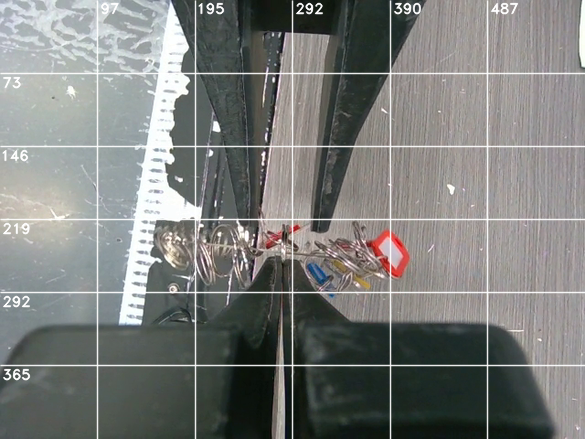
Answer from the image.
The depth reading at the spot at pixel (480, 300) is 35.6cm.
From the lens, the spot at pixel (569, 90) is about 37.2cm away.
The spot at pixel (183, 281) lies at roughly 36.6cm from the camera.
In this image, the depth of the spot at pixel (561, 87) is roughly 37.3cm.
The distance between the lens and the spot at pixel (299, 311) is 8.9cm.
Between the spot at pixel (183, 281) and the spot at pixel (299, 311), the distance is 30.1cm.
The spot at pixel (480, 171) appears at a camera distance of 36.8cm.
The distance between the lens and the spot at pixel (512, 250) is 36.0cm.
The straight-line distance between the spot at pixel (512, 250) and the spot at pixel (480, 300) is 6.1cm.
